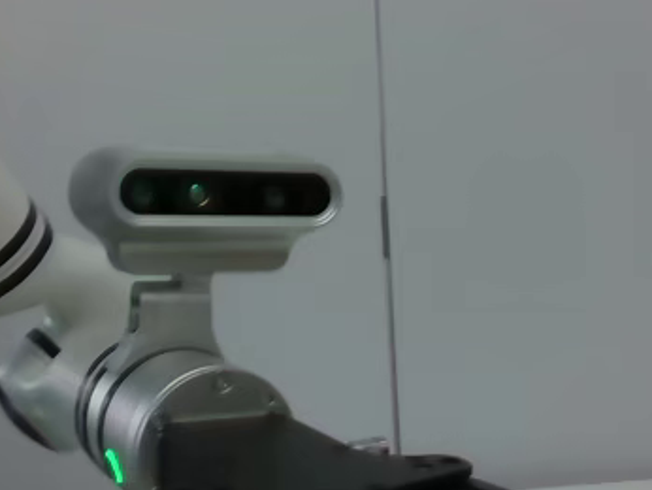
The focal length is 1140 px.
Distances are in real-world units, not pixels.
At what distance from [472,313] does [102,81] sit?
0.306m

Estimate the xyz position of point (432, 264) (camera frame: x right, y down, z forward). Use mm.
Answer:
(76, 14, 810)

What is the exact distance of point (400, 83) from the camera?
0.796 metres

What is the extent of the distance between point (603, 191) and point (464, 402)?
18.1cm

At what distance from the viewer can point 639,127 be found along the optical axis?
31.65 inches

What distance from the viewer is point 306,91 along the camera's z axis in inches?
31.28

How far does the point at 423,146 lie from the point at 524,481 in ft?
0.835

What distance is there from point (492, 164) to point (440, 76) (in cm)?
7.3

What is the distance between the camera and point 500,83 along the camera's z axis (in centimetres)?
79.8

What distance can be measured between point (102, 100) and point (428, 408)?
1.037 ft

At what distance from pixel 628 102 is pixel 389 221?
0.189 metres

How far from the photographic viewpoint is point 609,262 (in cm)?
81.4

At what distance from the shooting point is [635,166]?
807mm

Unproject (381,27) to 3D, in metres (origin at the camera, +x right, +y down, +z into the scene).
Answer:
(0.039, -0.152, 0.791)

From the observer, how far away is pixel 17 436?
0.803m

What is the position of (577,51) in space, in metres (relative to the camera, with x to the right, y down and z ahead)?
(0.177, -0.136, 0.797)

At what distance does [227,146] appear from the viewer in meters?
0.797

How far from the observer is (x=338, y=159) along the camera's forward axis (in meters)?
0.800
